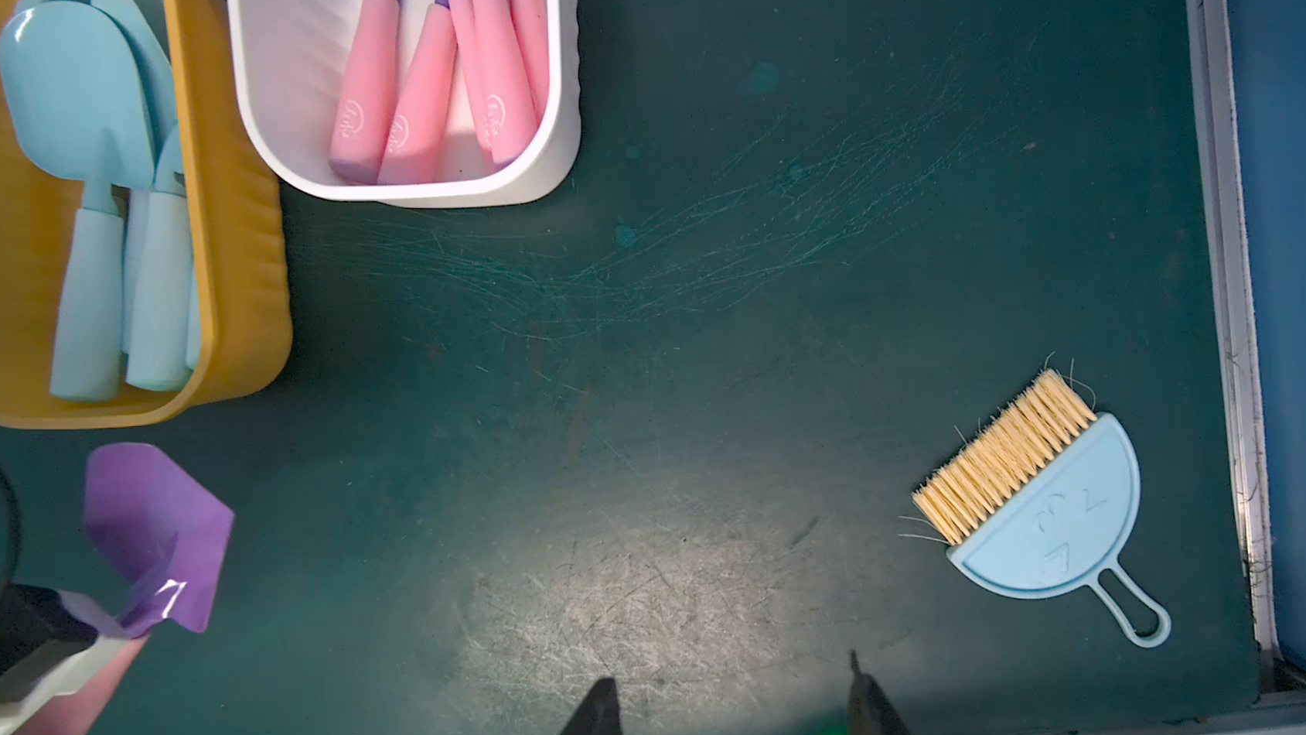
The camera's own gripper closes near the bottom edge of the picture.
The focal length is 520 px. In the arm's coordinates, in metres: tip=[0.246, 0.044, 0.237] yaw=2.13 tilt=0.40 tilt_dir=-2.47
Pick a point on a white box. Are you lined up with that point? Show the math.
White box: pixel (292, 23)
Spot straight below the gripper: (744, 484)
Error right in the image ≈ -0.247 m
Error up in the image ≈ 0.238 m
Image right, in the arm's axes = (cos(yaw), sin(yaw)) = (cos(2.13), sin(2.13)) = (-0.531, 0.848)
Image up, in the arm's axes = (-sin(yaw), cos(yaw)) = (-0.848, -0.531)
Move = error right × image right + error up × image up = -0.247 × (-0.531, 0.848) + 0.238 × (-0.848, -0.531) = (-0.071, -0.336) m
Target = tip + move = (0.246, 0.044) + (-0.071, -0.336) = (0.175, -0.292) m
Distance to move = √((-0.071)² + (-0.336)²) = 0.343 m
Lined up (within 0.02 m)? 0.343 ≥ 0.02, so no
